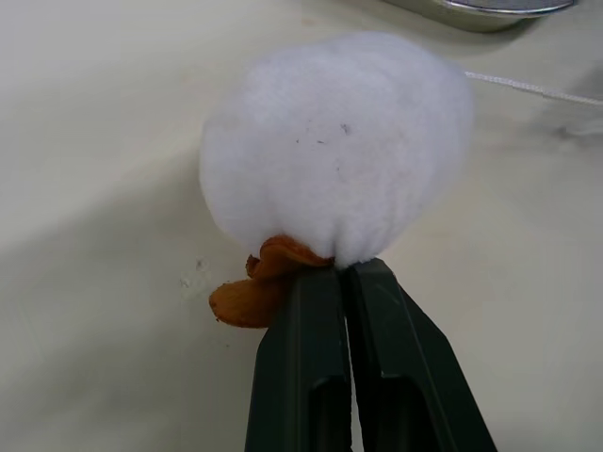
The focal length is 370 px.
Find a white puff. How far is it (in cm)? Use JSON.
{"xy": [334, 152], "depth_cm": 8.1}
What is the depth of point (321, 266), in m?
0.078
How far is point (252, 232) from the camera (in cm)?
8.8
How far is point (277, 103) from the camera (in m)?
0.086
